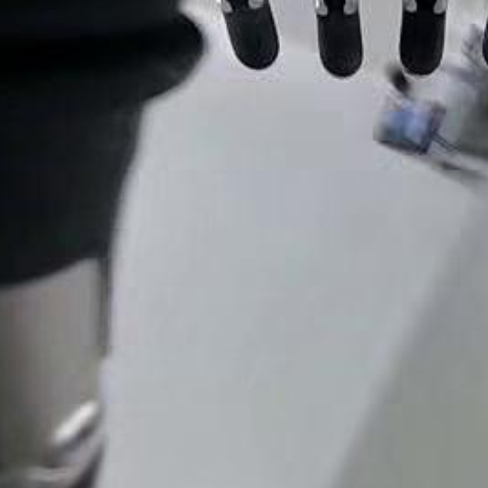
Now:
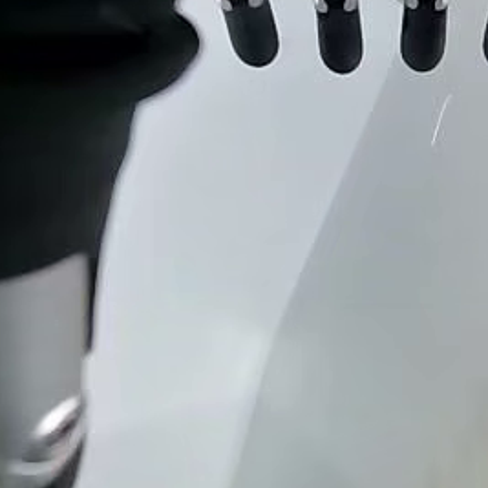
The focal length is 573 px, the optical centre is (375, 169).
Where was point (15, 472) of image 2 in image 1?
on the gripper
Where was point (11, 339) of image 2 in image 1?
on the gripper
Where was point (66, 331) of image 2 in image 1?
on the gripper
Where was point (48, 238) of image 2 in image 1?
on the gripper
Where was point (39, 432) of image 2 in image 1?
on the gripper
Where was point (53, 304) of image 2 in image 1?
on the gripper
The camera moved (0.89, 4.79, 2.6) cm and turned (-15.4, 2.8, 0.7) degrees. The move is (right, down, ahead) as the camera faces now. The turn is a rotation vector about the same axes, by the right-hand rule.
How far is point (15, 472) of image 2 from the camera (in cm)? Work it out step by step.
Match in image 1: it moves with the camera, so can't triangulate
Depth by eye ≈ 7.0 cm
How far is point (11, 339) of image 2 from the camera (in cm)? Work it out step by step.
Match in image 1: it moves with the camera, so can't triangulate
Depth by eye ≈ 6.2 cm
